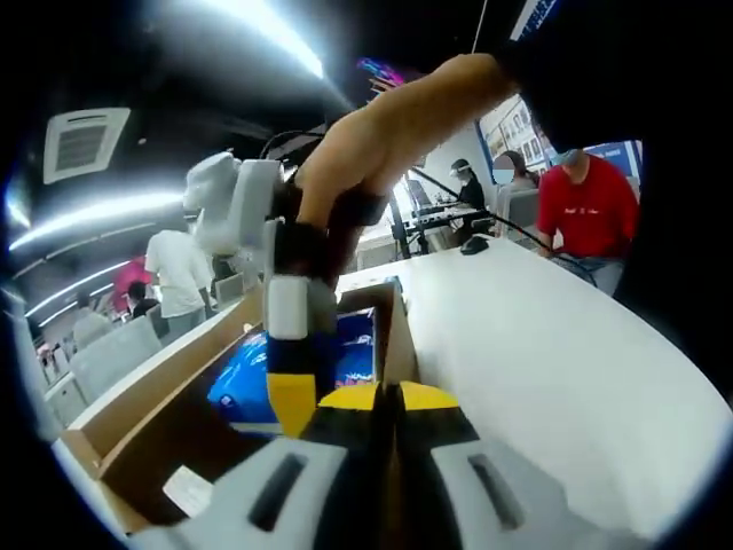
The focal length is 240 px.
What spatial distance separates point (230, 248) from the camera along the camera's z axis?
0.471 feet

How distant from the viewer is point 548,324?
0.805 ft

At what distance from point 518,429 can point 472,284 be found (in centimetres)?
33.8

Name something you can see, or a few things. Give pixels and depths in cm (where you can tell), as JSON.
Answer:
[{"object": "red shirt", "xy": [590, 212]}, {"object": "white table", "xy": [550, 344], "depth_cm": 21.2}, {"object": "blue pack", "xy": [359, 340], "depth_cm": 17.7}]

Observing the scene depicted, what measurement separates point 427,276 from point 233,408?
20.11 inches

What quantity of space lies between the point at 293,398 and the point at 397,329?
0.102 meters

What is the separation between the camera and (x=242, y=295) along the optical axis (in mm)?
2514

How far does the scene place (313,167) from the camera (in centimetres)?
14.2

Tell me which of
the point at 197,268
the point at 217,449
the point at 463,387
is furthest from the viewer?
the point at 197,268

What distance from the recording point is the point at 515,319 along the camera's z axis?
288 mm

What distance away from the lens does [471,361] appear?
24.1 centimetres

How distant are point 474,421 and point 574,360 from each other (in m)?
0.120

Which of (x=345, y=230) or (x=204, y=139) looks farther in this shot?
(x=204, y=139)

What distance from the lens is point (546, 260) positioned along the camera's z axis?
0.441 meters

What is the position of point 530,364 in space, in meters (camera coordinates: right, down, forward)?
(0.151, 0.088, 0.198)

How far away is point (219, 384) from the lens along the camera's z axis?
0.146 metres

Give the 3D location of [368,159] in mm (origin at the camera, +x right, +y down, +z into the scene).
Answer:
(-8, -77, 147)

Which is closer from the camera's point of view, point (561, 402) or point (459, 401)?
point (561, 402)
